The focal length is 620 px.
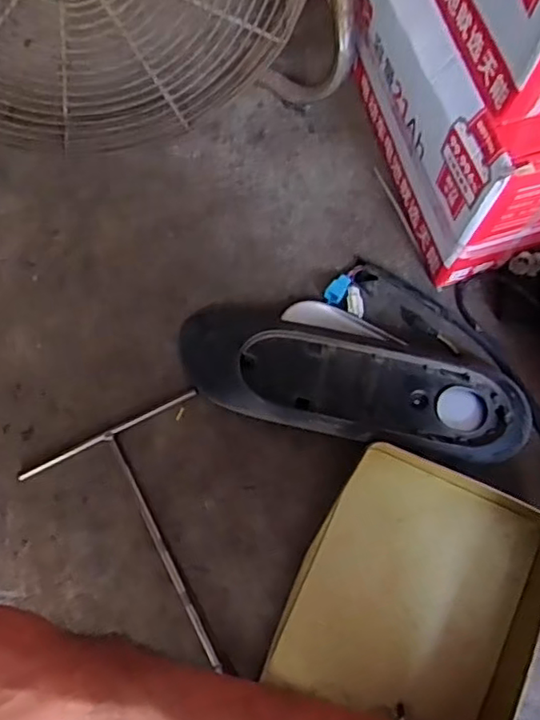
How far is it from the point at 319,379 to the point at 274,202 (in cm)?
23.3

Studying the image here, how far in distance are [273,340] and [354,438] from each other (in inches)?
5.28

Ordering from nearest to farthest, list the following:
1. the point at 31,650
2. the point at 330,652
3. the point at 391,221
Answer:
the point at 31,650, the point at 330,652, the point at 391,221

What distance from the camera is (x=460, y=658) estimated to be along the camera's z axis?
60.4 cm

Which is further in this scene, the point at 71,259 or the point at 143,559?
the point at 71,259

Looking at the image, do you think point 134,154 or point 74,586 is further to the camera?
point 134,154

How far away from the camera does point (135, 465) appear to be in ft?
2.109

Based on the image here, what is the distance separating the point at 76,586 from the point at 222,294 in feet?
1.116

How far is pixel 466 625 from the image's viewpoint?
61.3 centimetres

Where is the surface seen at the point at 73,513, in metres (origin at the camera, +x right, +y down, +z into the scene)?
(-0.199, 0.156, 0.629)

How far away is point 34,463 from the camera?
2.100 ft

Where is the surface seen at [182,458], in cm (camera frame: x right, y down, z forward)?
(-9.1, 10.3, 64.8)

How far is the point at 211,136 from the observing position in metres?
0.770

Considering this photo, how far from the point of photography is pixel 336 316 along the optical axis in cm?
67.8

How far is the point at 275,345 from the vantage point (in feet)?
2.171

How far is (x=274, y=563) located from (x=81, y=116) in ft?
1.567

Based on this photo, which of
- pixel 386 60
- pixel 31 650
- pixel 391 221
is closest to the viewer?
pixel 31 650

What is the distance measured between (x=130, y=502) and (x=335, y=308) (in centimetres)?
29.8

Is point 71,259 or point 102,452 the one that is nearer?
point 102,452

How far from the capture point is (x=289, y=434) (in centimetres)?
64.7

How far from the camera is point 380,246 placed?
736 mm

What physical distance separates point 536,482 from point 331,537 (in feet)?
0.738

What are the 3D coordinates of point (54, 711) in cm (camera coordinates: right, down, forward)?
(-12.6, 20.6, 35.5)
